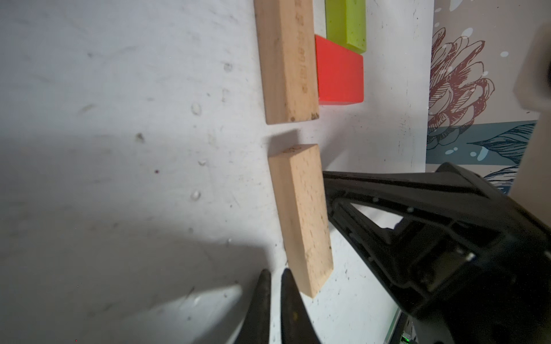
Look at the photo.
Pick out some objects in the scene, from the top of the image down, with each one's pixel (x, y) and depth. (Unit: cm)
- lime green block: [345, 19], 11.6 cm
- red block: [340, 69], 11.3 cm

